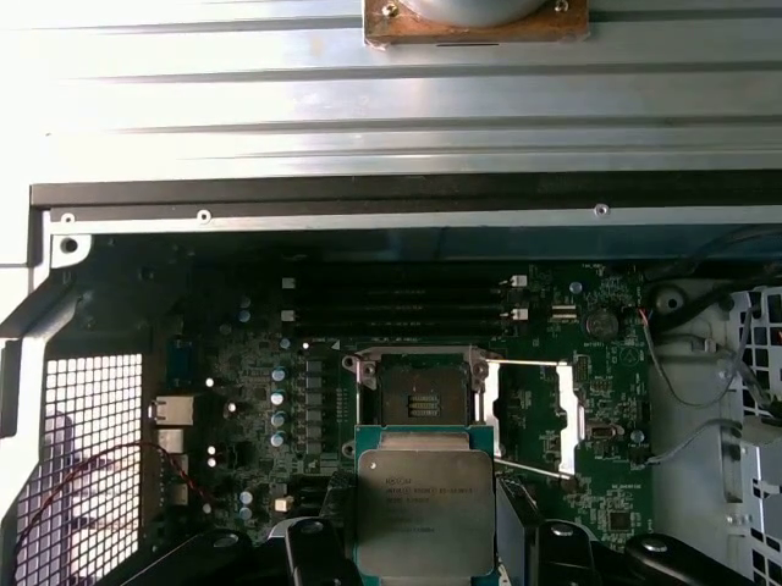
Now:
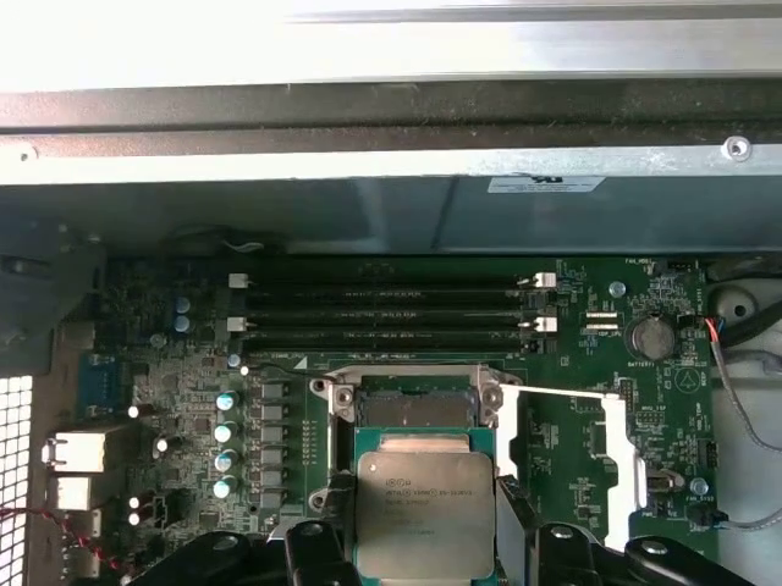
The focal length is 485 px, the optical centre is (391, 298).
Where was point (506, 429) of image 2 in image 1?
[490, 392]
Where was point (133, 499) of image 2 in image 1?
[211, 448]
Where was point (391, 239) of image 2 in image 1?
[403, 251]
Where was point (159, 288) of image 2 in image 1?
[225, 289]
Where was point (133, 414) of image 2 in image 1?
[210, 384]
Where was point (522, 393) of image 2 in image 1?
[502, 365]
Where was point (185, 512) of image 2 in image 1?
[248, 458]
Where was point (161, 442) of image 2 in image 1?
[231, 405]
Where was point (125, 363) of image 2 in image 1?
[200, 346]
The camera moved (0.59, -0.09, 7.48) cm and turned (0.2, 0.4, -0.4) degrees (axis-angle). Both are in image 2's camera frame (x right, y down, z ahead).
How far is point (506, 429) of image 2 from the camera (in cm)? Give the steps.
In image 1: (490, 392)
Lens distortion: small
Corrected for the turn = (490, 392) rotated by (-0.2, -0.4, 0.4) degrees = (486, 394)
Disparity in y = 394 − 429 = -35 px
Pixels from centre = 394 − 298 = 96 px
Depth = (focal length × move down − pixels from centre × move ahead) / disparity = (485 × (-0.09) − 96 × 7.48) / (-35) = (-43.65 − 718.08) / (-35) = -761.73 / (-35) = 21.8 cm
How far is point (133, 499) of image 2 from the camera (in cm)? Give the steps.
In image 1: (211, 448)
Lens distortion: small
Corrected for the turn = (211, 448) rotated by (-0.2, -0.4, 0.4) degrees = (206, 449)
Disparity in x = 206 − 133 = 73 px
Pixels from centre = 206 − 391 = -185 px
Depth = (focal length × move right − pixels from centre × move ahead) / disparity = (485 × 0.59 − (-185) × 7.48) / 73 = (286.15 − (-1383.8)) / 73 = 1669.95 / 73 = 22.9 cm
